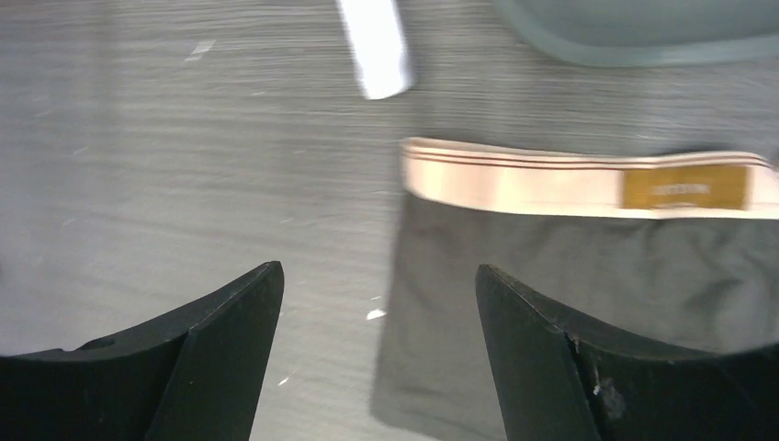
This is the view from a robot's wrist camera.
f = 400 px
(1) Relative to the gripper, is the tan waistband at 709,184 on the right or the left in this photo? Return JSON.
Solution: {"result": "right"}
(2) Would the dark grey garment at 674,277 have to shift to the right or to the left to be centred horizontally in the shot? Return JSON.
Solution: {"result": "left"}
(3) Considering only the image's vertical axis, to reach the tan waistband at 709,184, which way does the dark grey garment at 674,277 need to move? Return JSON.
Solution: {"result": "up"}
